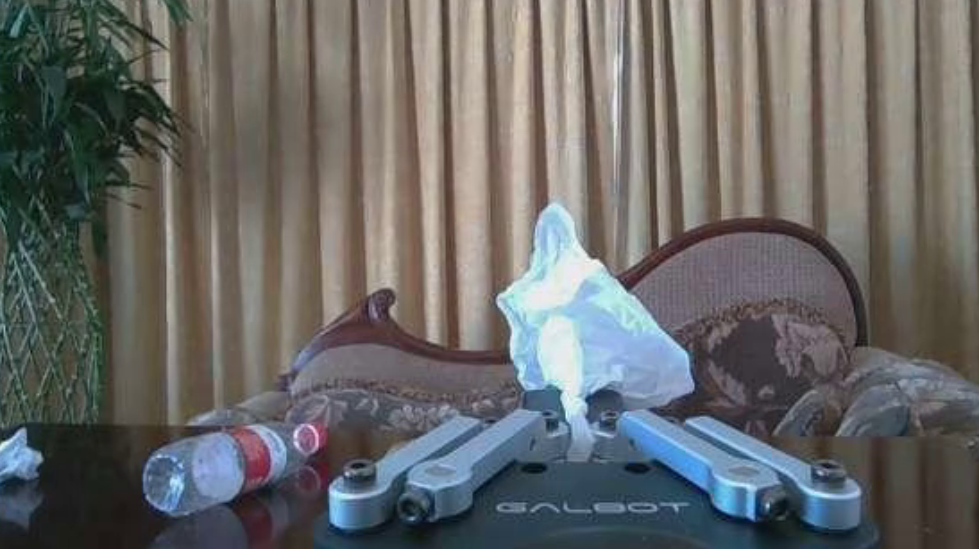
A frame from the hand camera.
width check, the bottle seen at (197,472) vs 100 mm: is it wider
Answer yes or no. No.
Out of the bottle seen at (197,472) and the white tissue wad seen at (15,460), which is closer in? bottle
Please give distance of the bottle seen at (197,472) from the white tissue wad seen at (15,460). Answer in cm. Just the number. 26.6
